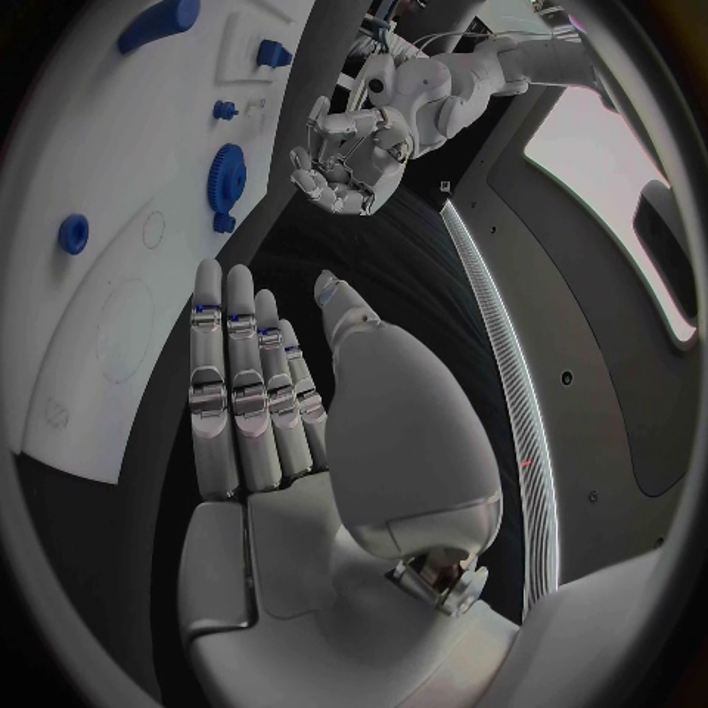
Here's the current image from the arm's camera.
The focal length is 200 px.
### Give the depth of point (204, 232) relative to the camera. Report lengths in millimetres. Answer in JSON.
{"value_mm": 161}

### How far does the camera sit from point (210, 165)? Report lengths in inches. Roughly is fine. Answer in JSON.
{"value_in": 5}

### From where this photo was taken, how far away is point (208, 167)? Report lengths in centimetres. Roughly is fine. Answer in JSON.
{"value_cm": 12}

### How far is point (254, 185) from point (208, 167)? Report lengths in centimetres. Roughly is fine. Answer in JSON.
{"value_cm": 13}

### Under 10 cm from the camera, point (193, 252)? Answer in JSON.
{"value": false}

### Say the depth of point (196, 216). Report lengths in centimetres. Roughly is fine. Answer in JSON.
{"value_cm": 14}

